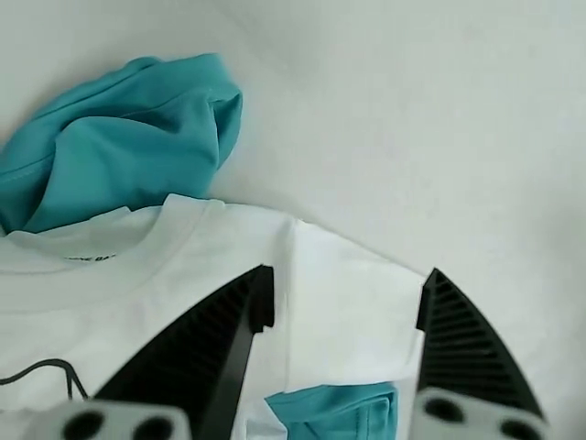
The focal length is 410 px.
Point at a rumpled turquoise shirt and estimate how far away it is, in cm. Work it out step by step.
Location: (120, 138)
Endpoints: (103, 76), (131, 209)
Size in pixels = sqrt((131 - 103)^2 + (209 - 76)^2) = 136 px
Physical size: about 6.7 cm
Distance = focal length * physical size / size in pixels = 410 * 6.7 / 136 = 20.2 cm
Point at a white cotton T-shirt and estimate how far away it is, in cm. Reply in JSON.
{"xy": [137, 274], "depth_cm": 19.3}
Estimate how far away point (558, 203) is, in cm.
23.1
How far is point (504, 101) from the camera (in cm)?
23.0
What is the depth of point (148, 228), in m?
0.208
